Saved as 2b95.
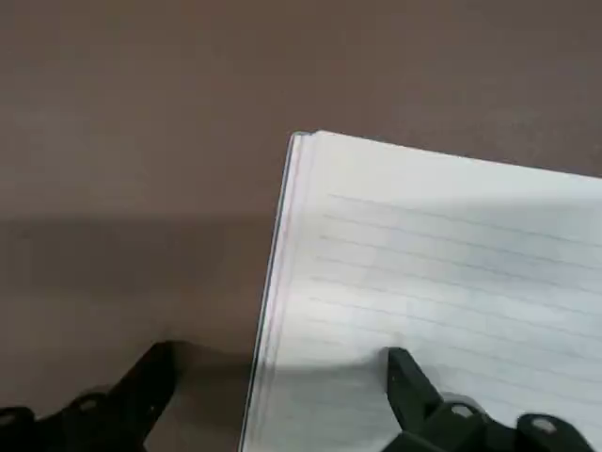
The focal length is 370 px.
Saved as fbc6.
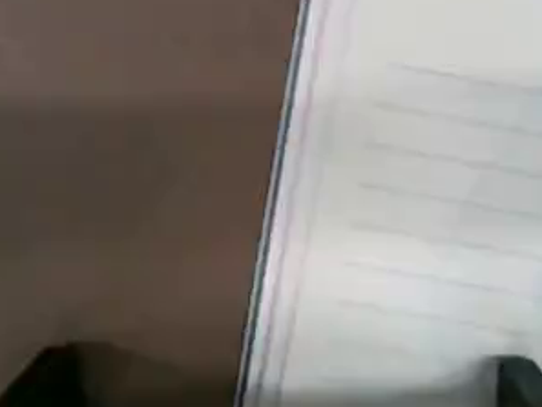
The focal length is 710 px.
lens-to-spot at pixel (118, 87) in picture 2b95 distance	13.9 cm
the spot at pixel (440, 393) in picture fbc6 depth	14.2 cm
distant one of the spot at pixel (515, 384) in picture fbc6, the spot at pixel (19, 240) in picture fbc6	the spot at pixel (19, 240) in picture fbc6
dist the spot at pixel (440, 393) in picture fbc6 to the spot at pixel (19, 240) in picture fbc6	9.1 cm
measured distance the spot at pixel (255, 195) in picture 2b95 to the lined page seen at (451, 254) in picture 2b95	7.7 cm
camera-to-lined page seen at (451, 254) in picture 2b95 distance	13.5 cm
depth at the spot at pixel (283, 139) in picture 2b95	13.9 cm
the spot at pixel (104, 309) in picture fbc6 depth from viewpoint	15.1 cm
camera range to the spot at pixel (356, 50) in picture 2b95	13.6 cm
